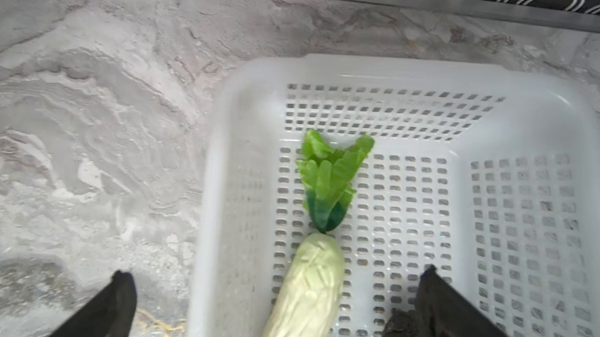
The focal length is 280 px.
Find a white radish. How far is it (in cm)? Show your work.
Pixel: (307, 303)
Edges: (273, 306), (330, 328)
Apparent span = √((330 − 273)² + (328 − 306)²) = 61 px
Actual span ≈ 4.7 cm
Depth = focal length × actual span / apparent span = 280 × 4.7 / 61 = 21.6 cm
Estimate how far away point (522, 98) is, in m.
0.206
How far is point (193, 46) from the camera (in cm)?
31.9
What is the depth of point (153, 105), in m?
0.307
